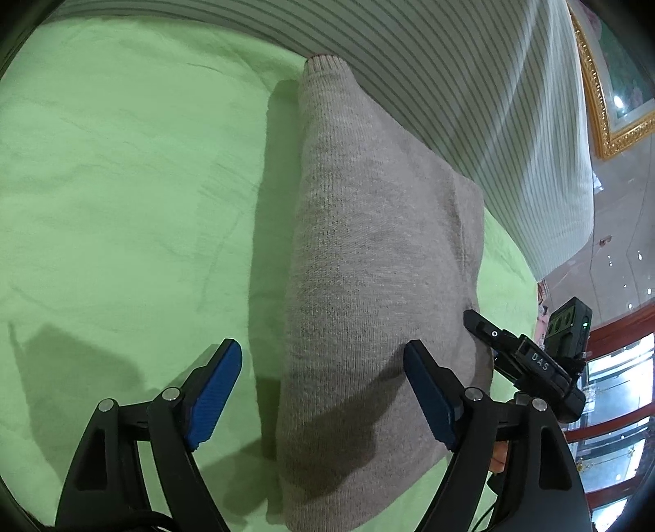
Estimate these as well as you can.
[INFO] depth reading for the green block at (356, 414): no green block in view
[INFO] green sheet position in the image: (123, 184)
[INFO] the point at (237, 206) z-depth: 13.9 cm
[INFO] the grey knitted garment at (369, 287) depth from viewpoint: 11.4 cm
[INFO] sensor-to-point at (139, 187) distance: 10.6 cm
